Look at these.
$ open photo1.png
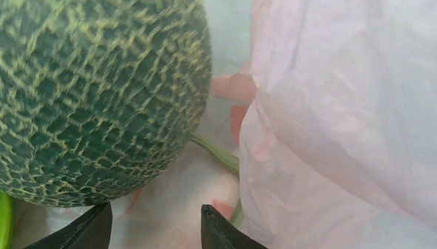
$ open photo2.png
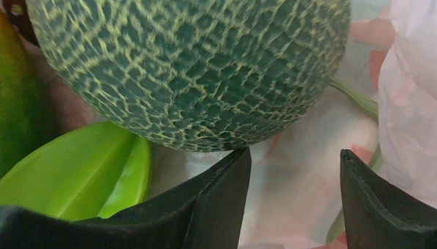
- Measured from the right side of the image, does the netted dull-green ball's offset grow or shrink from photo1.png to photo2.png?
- shrink
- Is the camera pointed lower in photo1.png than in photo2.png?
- no
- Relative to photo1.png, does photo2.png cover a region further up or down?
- down
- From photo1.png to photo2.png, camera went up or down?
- down
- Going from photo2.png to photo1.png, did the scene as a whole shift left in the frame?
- yes
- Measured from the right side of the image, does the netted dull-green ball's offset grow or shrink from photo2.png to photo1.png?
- grow
